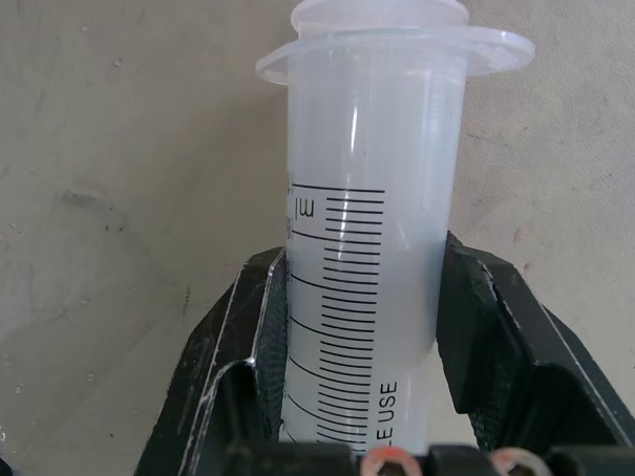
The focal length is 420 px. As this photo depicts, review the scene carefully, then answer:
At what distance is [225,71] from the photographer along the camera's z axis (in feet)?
0.334

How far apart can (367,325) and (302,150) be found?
0.037 meters

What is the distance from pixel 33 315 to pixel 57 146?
0.162 ft

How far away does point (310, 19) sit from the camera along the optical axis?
8.3 cm

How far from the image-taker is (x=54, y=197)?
0.111 meters

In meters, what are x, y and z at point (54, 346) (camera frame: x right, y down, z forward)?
(-0.077, 0.032, 0.119)

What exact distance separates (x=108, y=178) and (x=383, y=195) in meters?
0.075

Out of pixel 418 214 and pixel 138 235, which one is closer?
pixel 418 214

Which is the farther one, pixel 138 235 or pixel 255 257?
pixel 138 235

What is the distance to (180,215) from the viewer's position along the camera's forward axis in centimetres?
10.9

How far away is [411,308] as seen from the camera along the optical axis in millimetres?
84

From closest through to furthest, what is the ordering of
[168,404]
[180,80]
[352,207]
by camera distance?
[168,404] → [352,207] → [180,80]

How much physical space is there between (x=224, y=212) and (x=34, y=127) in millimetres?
56

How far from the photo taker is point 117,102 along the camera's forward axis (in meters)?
0.105

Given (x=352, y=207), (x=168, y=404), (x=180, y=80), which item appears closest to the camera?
(x=168, y=404)

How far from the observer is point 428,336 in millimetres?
89

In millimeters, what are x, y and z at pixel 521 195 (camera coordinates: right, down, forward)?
(55, -11, 112)

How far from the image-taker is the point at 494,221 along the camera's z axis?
0.113 m

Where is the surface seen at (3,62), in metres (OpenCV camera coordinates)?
(-0.081, -0.045, 0.105)

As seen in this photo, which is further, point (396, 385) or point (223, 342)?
point (396, 385)

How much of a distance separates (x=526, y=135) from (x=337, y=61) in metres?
0.061

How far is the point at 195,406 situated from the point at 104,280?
7.2 centimetres

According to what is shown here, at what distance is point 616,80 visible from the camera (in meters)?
0.105
